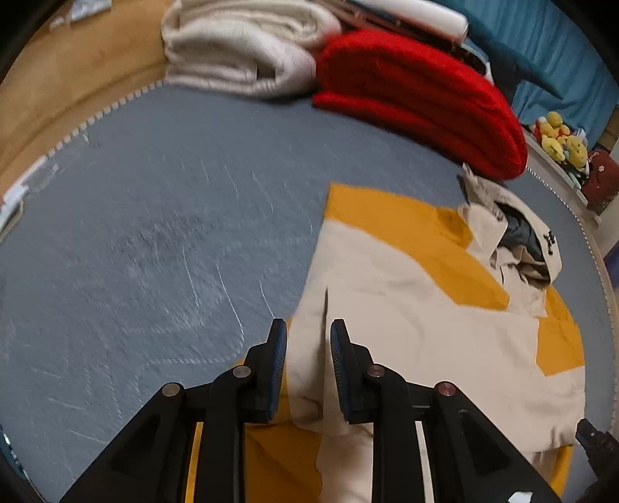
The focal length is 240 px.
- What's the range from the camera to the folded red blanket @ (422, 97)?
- roughly 14.9 inches
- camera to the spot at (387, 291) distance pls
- roughly 8.0 inches
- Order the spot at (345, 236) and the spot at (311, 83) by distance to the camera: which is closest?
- the spot at (345, 236)
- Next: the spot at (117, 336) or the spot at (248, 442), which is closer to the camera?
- the spot at (248, 442)
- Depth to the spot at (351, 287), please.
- roughly 7.8 inches
